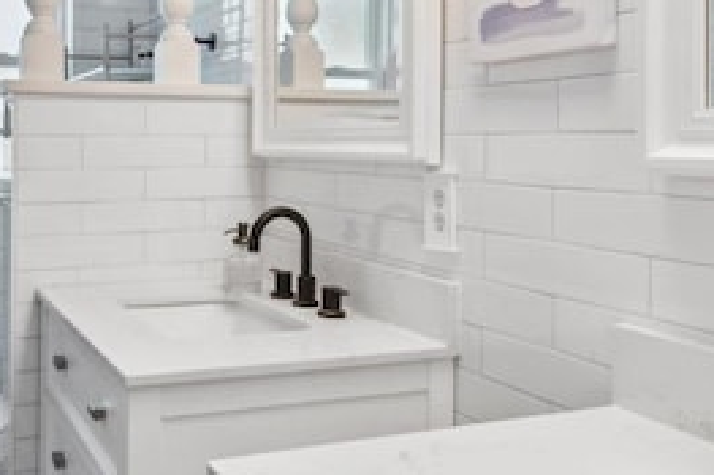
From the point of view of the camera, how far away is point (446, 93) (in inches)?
58.2

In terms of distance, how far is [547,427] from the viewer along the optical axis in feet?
3.50

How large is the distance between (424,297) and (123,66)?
5.53 ft

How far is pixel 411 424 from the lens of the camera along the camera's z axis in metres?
1.46

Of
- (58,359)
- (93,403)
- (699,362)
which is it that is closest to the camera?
(699,362)

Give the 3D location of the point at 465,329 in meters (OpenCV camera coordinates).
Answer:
(0.17, 0.15, 1.46)

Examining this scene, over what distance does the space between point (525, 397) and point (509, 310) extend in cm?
13

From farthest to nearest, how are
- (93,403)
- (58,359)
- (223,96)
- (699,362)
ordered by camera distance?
1. (223,96)
2. (58,359)
3. (93,403)
4. (699,362)

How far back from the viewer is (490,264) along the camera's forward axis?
1.41 metres

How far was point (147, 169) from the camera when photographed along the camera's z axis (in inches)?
73.8

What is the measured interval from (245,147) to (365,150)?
0.49 metres

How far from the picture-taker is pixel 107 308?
1.64 m

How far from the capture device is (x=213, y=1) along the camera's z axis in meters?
2.45

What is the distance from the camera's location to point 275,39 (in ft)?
6.35

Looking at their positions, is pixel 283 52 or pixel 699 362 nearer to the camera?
pixel 699 362

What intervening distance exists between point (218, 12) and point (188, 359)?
145 centimetres

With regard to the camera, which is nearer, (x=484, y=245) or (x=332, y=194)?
(x=484, y=245)

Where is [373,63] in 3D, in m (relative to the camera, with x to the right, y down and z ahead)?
(0.03, -0.35, 1.64)

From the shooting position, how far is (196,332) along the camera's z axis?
174 cm

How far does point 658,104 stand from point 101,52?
83.8 inches

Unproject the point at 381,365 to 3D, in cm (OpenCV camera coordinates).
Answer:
(3, 21, 142)

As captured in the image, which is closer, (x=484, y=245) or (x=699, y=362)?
(x=699, y=362)

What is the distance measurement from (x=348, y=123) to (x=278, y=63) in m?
0.33
